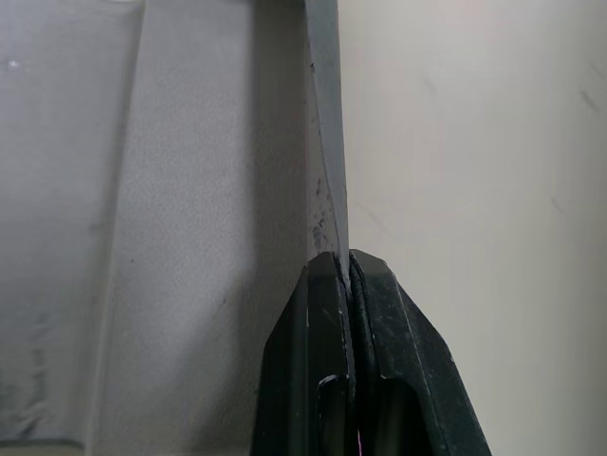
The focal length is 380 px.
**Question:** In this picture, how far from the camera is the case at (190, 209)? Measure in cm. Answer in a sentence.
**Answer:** The case at (190, 209) sits 10.8 centimetres from the camera.

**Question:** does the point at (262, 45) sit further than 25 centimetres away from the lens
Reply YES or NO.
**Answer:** NO.

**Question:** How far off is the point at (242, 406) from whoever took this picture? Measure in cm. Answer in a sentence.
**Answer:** The camera depth at the point at (242, 406) is 8.7 centimetres.

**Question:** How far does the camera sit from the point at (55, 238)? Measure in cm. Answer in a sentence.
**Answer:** Along the camera's viewing axis, the point at (55, 238) is 10.2 centimetres out.

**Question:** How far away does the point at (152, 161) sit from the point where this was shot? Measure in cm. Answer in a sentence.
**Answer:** From the look of it, the point at (152, 161) is 11.1 centimetres from the camera.

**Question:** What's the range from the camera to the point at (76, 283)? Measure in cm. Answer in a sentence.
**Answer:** The estimated depth of the point at (76, 283) from the camera is 9.7 centimetres.

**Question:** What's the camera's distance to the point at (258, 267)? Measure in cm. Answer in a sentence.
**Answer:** The point at (258, 267) is at a depth of 10.4 centimetres.

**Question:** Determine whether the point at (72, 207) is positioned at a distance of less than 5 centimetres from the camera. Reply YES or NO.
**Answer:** NO.

